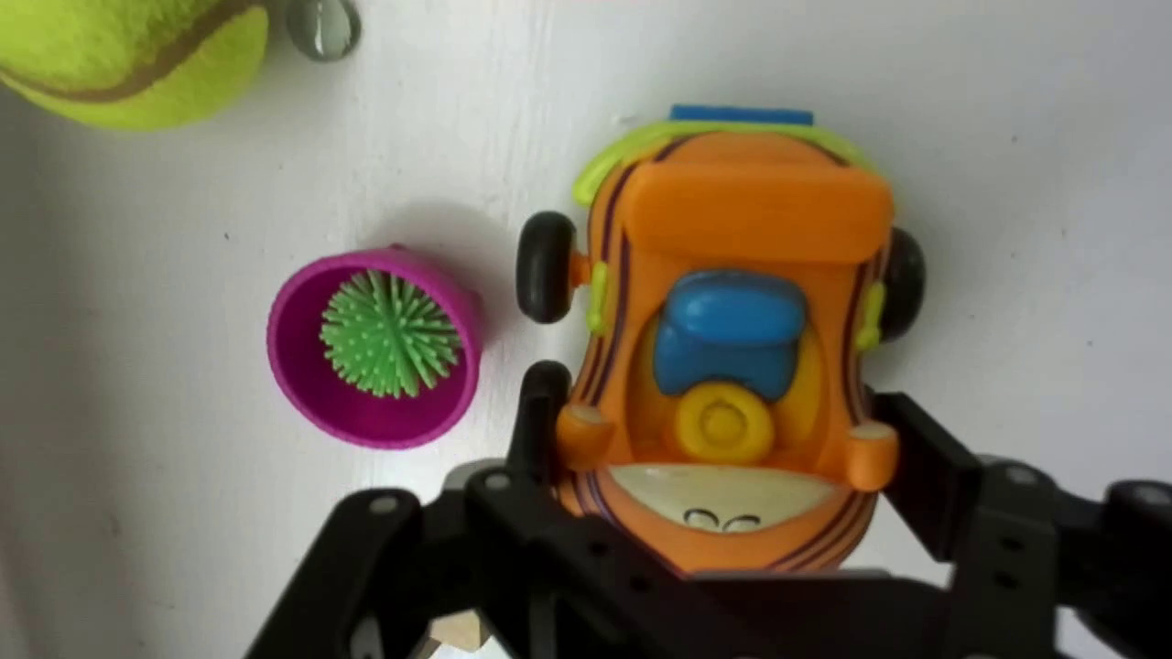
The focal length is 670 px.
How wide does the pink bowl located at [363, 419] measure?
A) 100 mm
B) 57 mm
B

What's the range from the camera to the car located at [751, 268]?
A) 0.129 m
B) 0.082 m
A

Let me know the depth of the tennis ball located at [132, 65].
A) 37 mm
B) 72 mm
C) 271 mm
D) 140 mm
D

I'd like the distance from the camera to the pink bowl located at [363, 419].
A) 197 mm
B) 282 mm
A

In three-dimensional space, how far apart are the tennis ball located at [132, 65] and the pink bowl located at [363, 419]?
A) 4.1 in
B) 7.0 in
A

